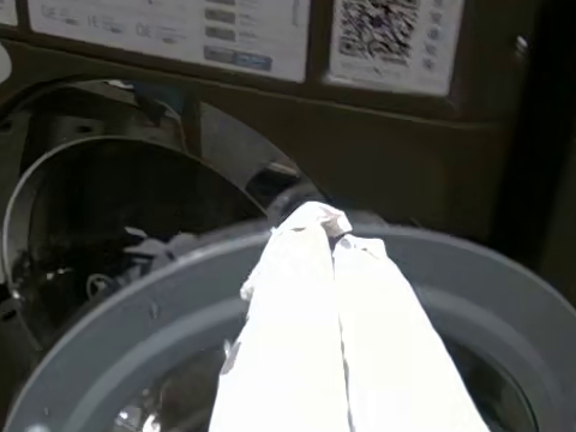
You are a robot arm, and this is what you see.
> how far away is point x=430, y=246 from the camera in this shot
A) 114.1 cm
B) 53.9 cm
B) 53.9 cm
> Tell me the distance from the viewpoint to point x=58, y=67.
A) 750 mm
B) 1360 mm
A) 750 mm
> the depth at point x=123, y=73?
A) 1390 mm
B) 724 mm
B) 724 mm
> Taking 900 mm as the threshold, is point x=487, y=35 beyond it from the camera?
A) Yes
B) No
B) No
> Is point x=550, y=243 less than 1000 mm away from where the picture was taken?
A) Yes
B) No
A) Yes
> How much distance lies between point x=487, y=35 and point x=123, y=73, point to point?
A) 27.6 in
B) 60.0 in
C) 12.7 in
C) 12.7 in
